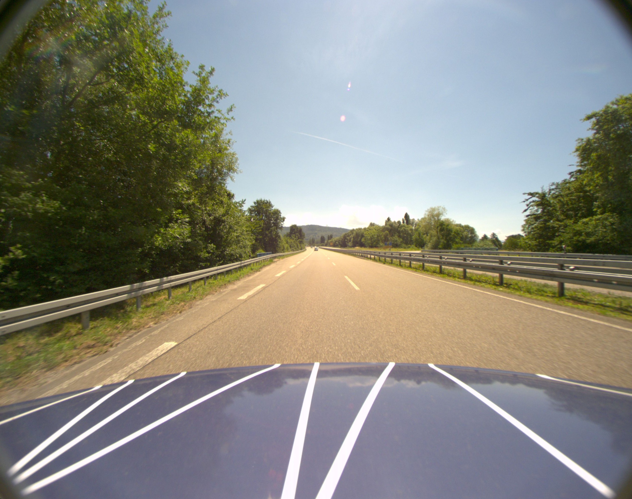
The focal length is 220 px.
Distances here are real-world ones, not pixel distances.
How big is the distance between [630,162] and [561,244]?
24.1ft

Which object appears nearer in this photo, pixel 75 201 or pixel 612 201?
pixel 75 201

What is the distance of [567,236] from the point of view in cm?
1961

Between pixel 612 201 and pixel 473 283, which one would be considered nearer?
pixel 473 283

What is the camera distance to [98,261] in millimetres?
6343

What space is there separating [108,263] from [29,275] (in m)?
1.48

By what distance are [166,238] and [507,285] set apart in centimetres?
1310

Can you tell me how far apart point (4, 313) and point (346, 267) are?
618 inches

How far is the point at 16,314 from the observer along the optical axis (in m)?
4.69

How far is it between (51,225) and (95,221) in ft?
2.38

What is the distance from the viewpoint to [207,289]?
890 centimetres

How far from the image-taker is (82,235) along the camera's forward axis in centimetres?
552

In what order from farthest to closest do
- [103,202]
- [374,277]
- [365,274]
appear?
[365,274] → [374,277] → [103,202]

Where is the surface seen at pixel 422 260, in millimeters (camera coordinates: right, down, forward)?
(6424, 527, 13536)

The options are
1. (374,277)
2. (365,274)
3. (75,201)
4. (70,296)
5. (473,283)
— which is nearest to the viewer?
(70,296)

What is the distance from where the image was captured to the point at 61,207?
549cm

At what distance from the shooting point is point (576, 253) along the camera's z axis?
19.0 m

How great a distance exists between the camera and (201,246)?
11.3 meters

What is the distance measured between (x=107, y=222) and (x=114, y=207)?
126 cm

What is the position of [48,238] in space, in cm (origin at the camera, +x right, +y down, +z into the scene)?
(-662, -32, 547)

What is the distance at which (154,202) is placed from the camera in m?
7.21

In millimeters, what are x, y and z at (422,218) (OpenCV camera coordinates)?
(25050, -8019, 52837)

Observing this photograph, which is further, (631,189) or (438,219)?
(438,219)
